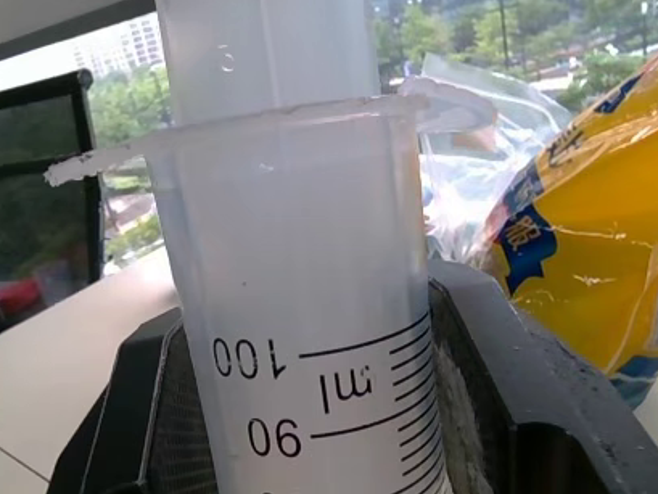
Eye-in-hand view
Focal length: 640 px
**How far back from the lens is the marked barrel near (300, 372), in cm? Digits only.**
7.9

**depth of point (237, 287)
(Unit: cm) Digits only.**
7.8

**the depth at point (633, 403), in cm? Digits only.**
30.4

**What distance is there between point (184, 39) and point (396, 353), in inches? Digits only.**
1.9

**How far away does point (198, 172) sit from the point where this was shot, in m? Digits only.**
0.075

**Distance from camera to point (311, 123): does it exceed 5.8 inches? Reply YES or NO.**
NO

